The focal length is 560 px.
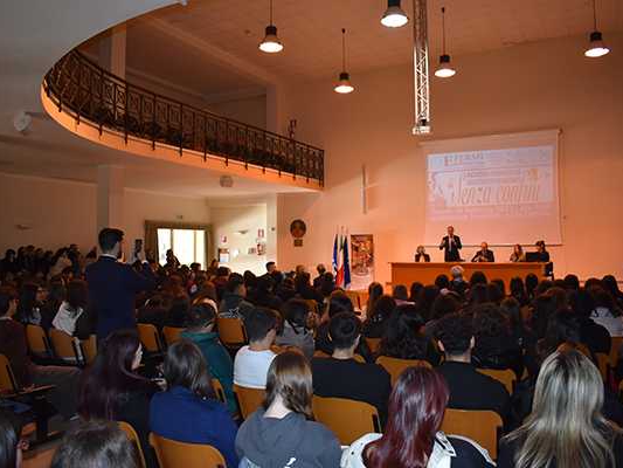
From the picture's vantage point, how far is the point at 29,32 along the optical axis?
12.9 feet

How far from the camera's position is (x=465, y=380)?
2.93 metres

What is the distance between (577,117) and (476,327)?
10263mm

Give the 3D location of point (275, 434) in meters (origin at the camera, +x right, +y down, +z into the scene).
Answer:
(-0.14, 0.78, 2.17)

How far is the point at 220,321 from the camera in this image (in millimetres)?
5987

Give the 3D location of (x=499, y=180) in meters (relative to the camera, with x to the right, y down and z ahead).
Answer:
(4.32, -1.22, 12.89)

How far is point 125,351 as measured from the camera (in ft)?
9.65

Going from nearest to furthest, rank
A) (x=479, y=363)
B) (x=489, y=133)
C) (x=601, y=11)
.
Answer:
(x=479, y=363), (x=601, y=11), (x=489, y=133)

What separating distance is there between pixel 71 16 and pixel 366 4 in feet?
27.1

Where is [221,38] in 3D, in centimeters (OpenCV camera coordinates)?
(-203, -442, 1262)

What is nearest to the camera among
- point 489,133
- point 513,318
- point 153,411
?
point 153,411

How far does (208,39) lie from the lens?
12683 millimetres

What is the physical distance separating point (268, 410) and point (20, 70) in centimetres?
407

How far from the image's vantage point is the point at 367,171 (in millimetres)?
14813

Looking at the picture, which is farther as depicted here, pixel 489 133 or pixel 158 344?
pixel 489 133

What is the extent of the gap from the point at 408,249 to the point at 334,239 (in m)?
2.03

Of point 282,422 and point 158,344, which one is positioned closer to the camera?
point 282,422

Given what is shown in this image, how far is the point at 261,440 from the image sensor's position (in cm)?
218

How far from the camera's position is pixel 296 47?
13.1m

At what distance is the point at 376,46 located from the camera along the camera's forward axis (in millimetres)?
13071

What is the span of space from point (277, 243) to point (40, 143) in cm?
837

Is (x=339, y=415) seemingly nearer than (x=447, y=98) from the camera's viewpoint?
Yes

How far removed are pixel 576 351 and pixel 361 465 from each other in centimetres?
92
